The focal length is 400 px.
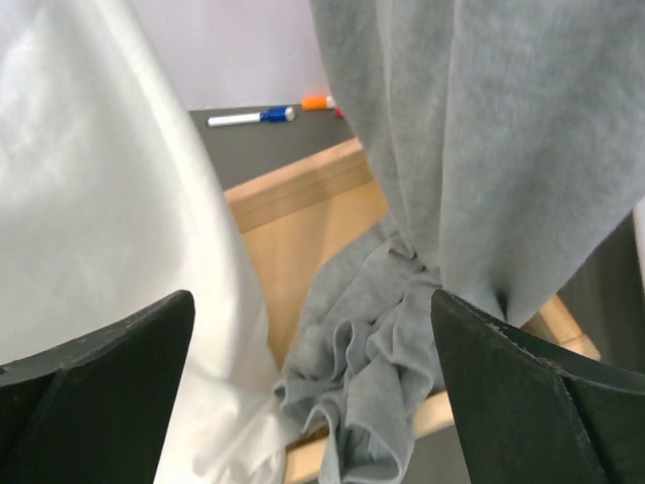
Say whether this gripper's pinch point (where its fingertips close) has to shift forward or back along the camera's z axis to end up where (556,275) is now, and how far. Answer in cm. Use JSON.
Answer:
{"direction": "forward", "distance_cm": 2.5}

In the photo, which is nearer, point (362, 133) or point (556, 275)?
point (556, 275)

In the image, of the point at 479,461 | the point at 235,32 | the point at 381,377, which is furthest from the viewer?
the point at 235,32

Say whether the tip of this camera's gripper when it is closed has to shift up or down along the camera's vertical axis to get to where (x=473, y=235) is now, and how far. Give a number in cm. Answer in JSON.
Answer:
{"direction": "up", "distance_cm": 2.5}

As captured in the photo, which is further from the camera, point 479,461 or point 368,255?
point 368,255

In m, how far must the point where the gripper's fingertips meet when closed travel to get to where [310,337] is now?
0.144

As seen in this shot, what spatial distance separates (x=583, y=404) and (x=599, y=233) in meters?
0.100

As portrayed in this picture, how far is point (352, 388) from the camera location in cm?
23.3

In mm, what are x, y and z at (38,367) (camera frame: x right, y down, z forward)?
(-56, 24, 77)

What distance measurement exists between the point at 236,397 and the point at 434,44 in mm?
226

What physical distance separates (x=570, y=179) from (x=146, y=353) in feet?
0.481

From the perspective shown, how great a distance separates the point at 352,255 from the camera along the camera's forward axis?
0.329 metres

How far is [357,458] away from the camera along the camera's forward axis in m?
0.212

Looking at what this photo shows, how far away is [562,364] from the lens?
0.264 feet

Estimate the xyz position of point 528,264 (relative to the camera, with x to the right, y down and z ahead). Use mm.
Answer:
(96, 9, 184)

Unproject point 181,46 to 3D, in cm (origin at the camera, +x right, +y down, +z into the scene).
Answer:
(-15.3, -21.6, 42.6)

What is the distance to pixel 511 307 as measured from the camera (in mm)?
227

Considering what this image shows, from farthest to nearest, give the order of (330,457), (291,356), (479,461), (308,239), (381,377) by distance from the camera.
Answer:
(308,239) → (291,356) → (381,377) → (330,457) → (479,461)

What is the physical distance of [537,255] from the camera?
174 millimetres

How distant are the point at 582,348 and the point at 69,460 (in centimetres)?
25.8

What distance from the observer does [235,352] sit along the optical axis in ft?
0.857

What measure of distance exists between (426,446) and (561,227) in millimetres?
189

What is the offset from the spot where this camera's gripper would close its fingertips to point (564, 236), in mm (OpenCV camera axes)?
(99, -24, 5)

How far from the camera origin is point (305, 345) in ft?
0.928

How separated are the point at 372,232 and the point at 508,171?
0.195 meters

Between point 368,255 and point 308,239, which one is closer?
point 368,255

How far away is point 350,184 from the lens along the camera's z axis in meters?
0.376
